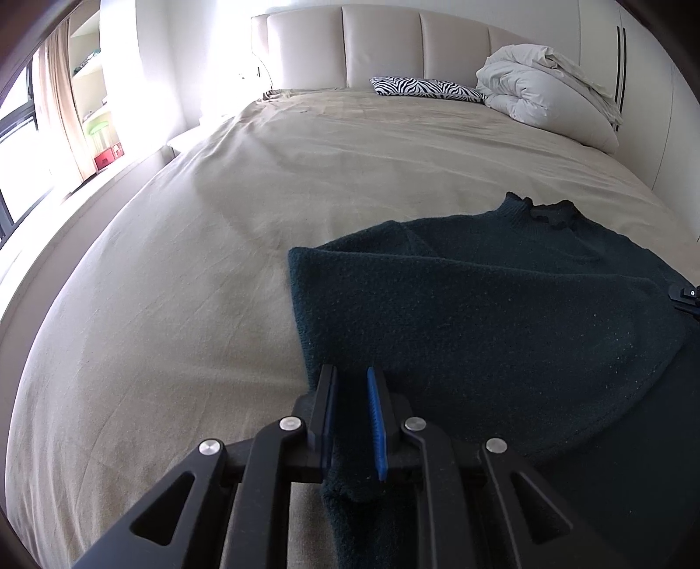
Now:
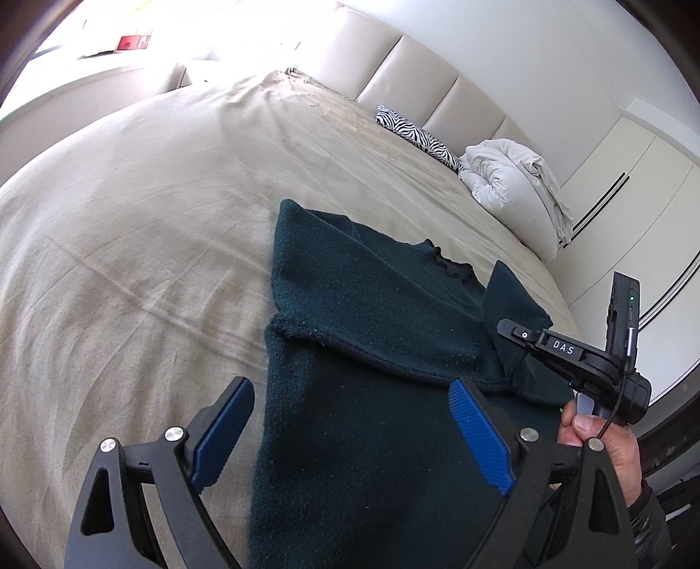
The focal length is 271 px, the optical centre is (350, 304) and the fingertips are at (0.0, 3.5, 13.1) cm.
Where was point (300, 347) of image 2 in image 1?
[379, 512]
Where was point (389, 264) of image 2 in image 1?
[482, 263]
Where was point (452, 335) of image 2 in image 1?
[599, 324]
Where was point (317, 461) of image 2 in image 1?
out of view
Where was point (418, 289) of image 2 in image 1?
[536, 278]
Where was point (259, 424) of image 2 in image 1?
out of view
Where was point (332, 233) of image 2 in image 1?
[379, 269]
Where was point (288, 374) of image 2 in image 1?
[368, 561]
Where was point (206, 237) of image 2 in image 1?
[206, 367]
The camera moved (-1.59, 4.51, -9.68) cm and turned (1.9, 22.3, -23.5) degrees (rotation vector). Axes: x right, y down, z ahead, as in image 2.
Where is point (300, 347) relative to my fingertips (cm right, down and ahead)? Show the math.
In image 1: (379, 512)
Lens distortion: too large to triangulate
Depth ≈ 16.8 cm
Right of the camera = (x - centre x) × depth / focal length = (300 - 350) × 16.8 / 271 = -3.1 cm
Down from the camera = (y - centre y) × depth / focal length = (347 - 304) × 16.8 / 271 = 2.7 cm
From the fingertips = (right, down, depth) - fingertips = (-3.1, 2.7, 16.8) - (0.0, 3.5, 13.1) = (-3.1, -0.8, 3.7) cm
Between the fingers? no
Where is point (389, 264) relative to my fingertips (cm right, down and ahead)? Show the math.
In image 1: (482, 263)
Lens distortion: small
Without the rotation = (482, 263) rotated by (-1.9, -22.3, 23.5) degrees = (373, 306)
Shift in y = 306 - 264 = 42 px
Pixels from centre = 306 - 304 = 2 px
Depth = (focal length × move down - pixels from centre × move ahead) / shift = (271 × 4.51 - 2 × (-9.68)) / 42 = (1222.21 - (-19.36)) / 42 = 1241.57 / 42 = 29.6 cm
Right of the camera = (x - centre x) × depth / focal length = (389 - 350) × 29.6 / 271 = 4.3 cm
Down from the camera = (y - centre y) × depth / focal length = (264 - 304) × 29.6 / 271 = -4.4 cm
From the fingertips = (right, down, depth) - fingertips = (4.3, -4.4, 29.6) - (0.0, 3.5, 13.1) = (4.3, -7.9, 16.5) cm
Between the fingers? no
